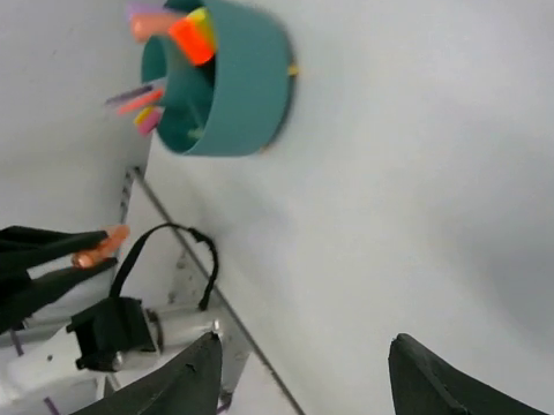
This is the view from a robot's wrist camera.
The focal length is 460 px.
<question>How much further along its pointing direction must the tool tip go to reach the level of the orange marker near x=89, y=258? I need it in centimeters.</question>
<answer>13.2 cm forward.</answer>
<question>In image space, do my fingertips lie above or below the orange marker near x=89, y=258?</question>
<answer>In the camera image, the fingertips are below the orange marker near x=89, y=258.</answer>
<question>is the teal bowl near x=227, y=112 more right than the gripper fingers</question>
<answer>nope</answer>
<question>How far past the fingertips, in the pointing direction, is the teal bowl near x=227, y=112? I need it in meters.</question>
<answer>Still 0.292 m.</answer>
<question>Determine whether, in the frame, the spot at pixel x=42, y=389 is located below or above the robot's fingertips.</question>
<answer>The spot at pixel x=42, y=389 appears below the robot's fingertips in the frame.</answer>
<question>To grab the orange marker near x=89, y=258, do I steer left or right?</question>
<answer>Pretty sure it's left.</answer>
